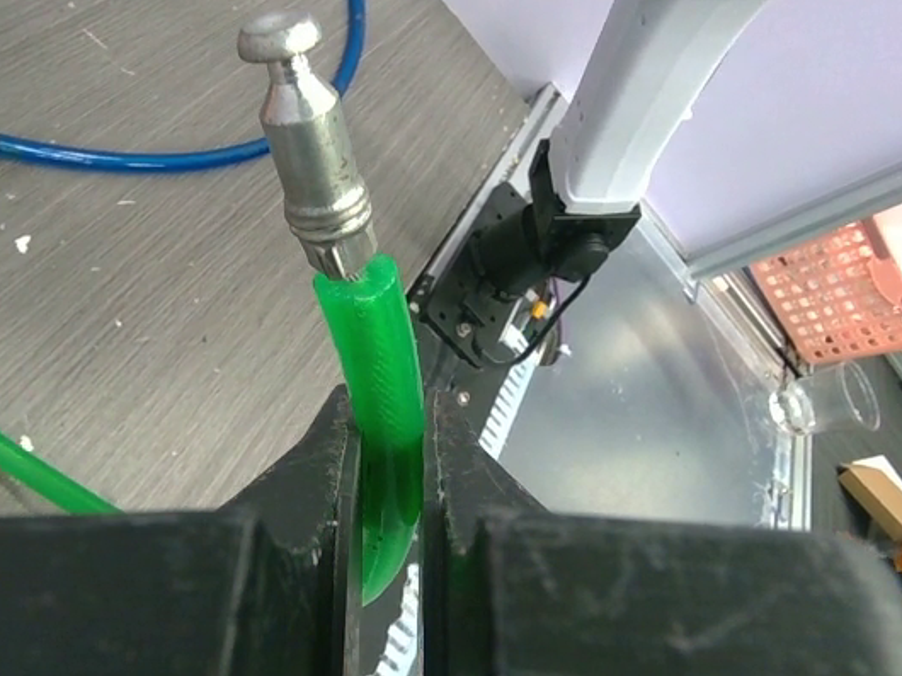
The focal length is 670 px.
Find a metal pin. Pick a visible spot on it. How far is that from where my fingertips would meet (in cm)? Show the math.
Where the fingertips would meet: pixel (386, 400), depth ≈ 14.9 cm
Metal pin: pixel (308, 135), depth ≈ 7.8 cm
Forward = object depth - fingertip depth = 7.8 - 14.9 = -7.1 cm
Right of the fingertips ≈ -0.8 cm
Down from the fingertips ≈ -3.9 cm
Distance = √(forward² + right² + down²) = √((-7.1)² + (-0.8)² + (-3.9)²) = 8.1 cm
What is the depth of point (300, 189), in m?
0.083
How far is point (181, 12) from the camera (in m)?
0.470
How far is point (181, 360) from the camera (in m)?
0.384
